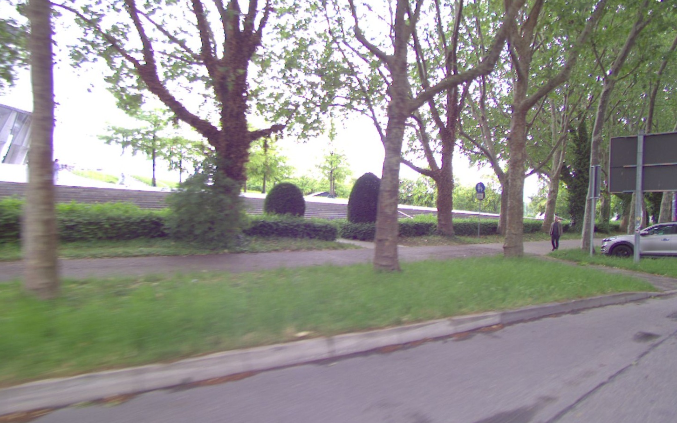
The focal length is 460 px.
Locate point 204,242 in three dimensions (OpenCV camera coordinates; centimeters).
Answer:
(-420, 94, 1419)

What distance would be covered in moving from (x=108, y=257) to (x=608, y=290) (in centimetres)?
1106

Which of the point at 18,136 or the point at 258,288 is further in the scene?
the point at 18,136

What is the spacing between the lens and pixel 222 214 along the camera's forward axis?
1396cm

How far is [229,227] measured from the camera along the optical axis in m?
14.6

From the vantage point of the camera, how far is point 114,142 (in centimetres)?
3939

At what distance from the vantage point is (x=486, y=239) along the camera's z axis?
87.4ft

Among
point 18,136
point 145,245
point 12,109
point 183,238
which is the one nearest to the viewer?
point 145,245

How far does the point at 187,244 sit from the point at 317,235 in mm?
6999

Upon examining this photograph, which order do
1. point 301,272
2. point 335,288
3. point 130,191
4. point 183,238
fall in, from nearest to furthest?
point 335,288
point 301,272
point 183,238
point 130,191

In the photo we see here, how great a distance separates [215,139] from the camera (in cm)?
1527

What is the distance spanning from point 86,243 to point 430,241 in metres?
15.4

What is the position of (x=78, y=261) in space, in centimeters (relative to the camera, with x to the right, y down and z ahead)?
(-604, 111, 1030)

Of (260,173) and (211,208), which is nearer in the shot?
(211,208)

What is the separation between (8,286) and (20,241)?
651 cm

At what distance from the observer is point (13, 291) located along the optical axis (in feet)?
18.4

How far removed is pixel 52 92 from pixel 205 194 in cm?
877

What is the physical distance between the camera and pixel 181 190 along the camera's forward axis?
1393 cm

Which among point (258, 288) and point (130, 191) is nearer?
point (258, 288)

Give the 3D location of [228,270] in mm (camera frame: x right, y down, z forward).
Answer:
(-2346, 1219, 9676)

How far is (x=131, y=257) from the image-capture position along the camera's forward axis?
11.7m

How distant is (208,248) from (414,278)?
748 centimetres

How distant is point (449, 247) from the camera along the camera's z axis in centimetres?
2079
